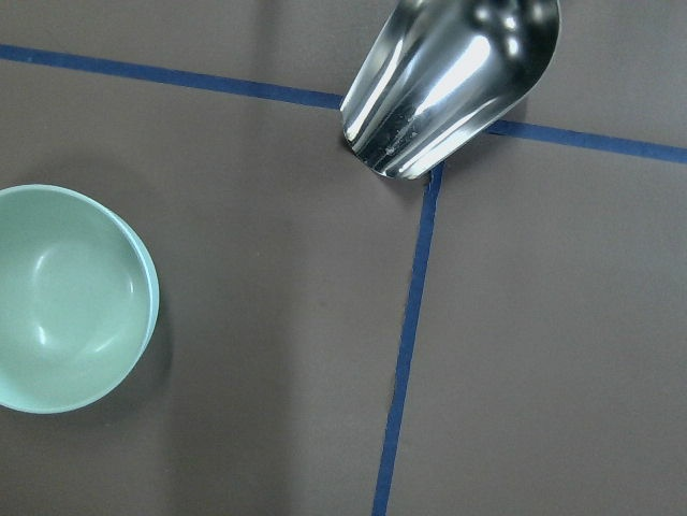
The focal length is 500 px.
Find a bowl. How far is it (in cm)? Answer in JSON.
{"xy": [79, 290], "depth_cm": 34.9}
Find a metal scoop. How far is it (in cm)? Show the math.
Location: (449, 63)
Endpoints: (378, 36), (508, 109)
Apparent span = √((508 − 378)² + (109 − 36)²) = 149 px
Physical span ≈ 9.2 cm
Distance = focal length × physical span / apparent span = 500 × 9.2 / 149 = 30.9 cm
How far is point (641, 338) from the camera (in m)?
0.345
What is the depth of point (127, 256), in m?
0.345
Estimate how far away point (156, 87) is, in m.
0.342
